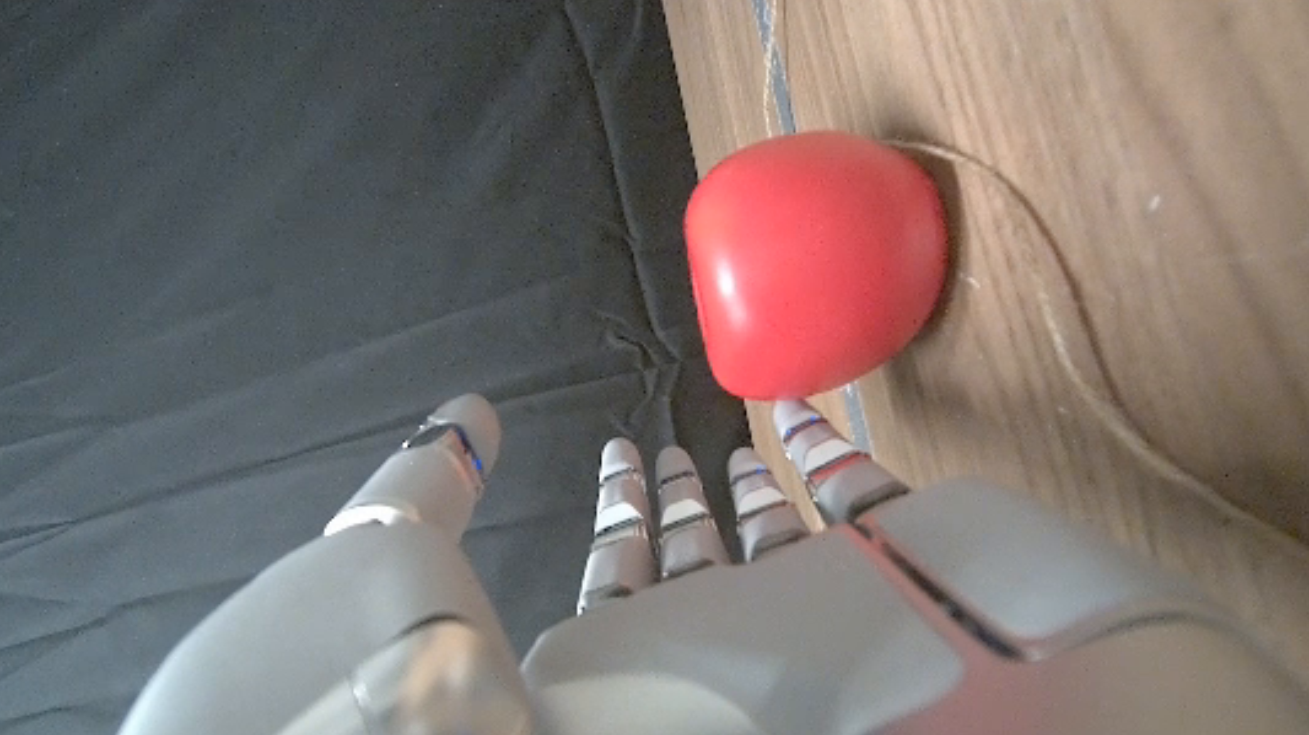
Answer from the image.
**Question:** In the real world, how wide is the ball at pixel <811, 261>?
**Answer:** ~7.0 cm

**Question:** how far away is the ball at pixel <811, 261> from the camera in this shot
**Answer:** ~14.1 cm

